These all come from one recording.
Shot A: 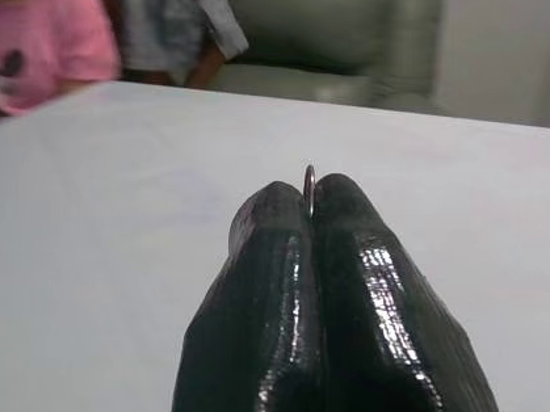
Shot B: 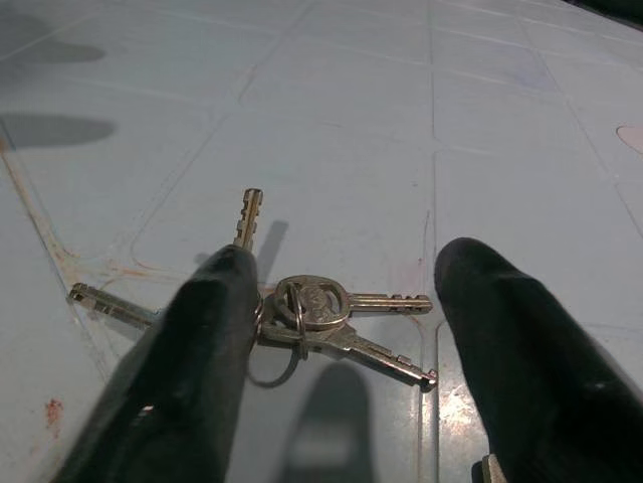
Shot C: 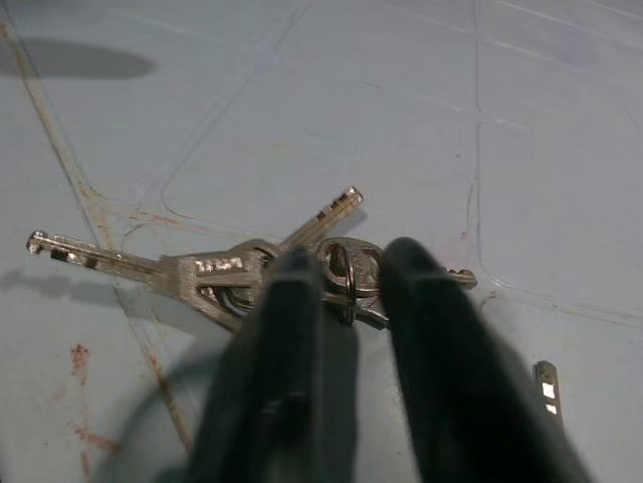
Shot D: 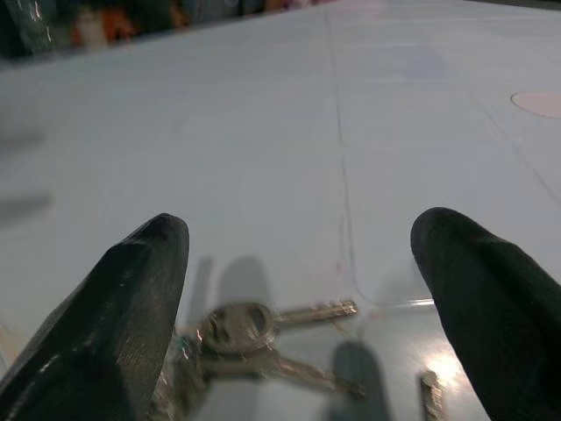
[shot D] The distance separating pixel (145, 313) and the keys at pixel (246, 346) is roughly 0.06 meters.
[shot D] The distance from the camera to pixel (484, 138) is 0.23 meters.
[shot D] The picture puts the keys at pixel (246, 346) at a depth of 0.12 meters.
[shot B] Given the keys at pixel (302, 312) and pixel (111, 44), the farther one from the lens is pixel (111, 44).
